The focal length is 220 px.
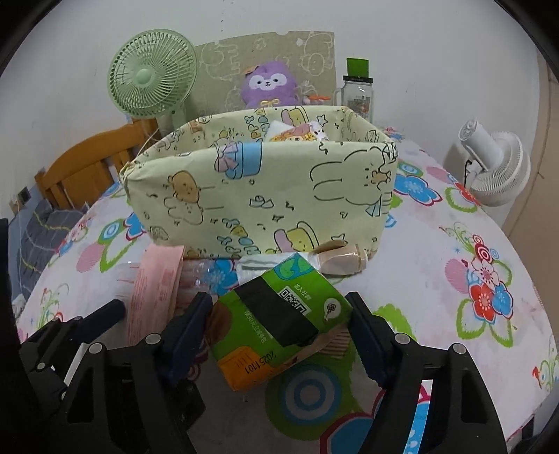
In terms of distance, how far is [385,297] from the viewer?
0.463ft

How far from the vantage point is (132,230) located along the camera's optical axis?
23.4 centimetres

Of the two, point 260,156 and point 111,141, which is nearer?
point 260,156

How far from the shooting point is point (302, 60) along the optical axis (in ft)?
1.398

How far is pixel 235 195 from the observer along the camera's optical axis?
129mm

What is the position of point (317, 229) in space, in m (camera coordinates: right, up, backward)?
(0.027, 0.006, -0.146)

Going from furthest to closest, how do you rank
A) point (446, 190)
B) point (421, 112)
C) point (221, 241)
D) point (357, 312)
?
point (421, 112) → point (446, 190) → point (221, 241) → point (357, 312)

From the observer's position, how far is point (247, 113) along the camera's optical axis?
0.220 m

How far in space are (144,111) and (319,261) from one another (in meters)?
0.467

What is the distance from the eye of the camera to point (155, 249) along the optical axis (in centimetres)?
15.4

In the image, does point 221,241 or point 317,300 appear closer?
point 317,300

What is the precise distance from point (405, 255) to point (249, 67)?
58.6 cm

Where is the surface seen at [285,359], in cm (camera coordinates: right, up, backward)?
(0.3, -5.4, -8.6)

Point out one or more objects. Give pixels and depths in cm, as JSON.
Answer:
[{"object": "green tissue pack", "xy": [280, 325], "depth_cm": 9.5}, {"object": "yellow cartoon-print box", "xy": [266, 196], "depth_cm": 12.9}]

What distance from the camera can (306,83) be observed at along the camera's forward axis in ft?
1.558

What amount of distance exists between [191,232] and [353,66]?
18.74 inches

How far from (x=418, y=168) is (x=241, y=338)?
0.364m

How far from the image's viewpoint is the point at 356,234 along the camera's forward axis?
0.147m
